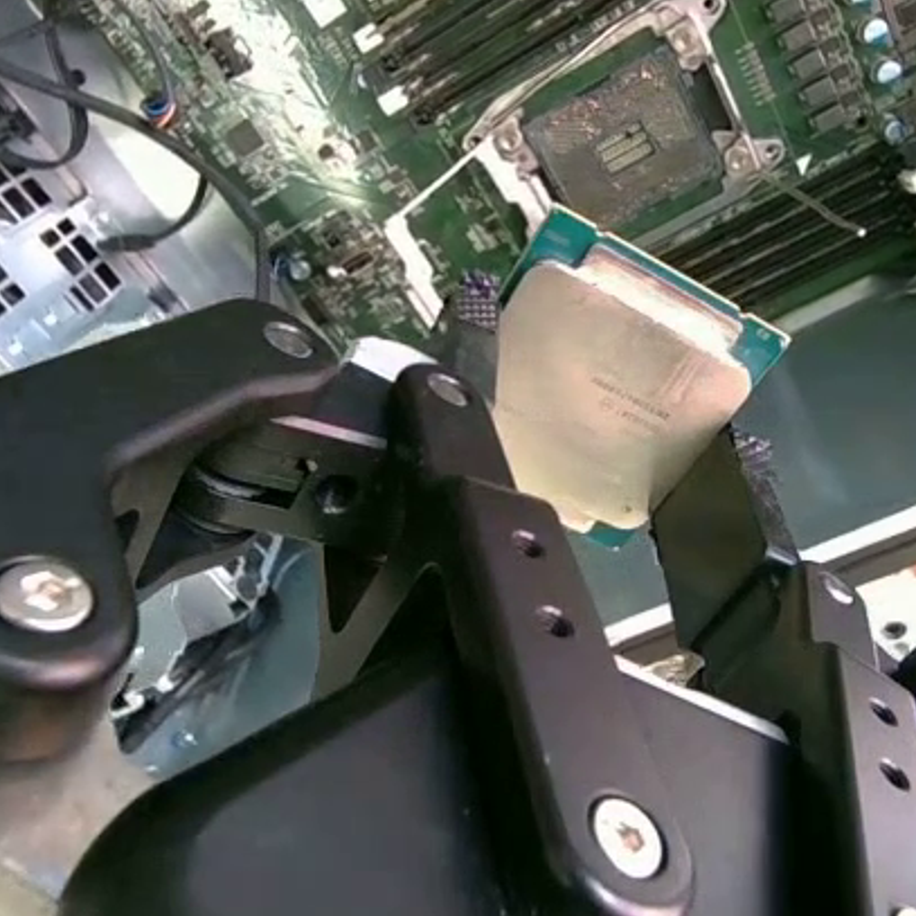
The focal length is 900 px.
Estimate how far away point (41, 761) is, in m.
0.063
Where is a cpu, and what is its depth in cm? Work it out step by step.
Location: (622, 385)
Edges: (498, 326), (704, 446)
Span in pixels = √((704 − 498)² + (446 − 326)²) = 238 px
Real span ≈ 3.9 cm
Depth = focal length × real span / span in pixels = 900 × 3.9 / 238 = 14.7 cm
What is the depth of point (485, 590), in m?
0.078
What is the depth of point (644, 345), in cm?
14.1
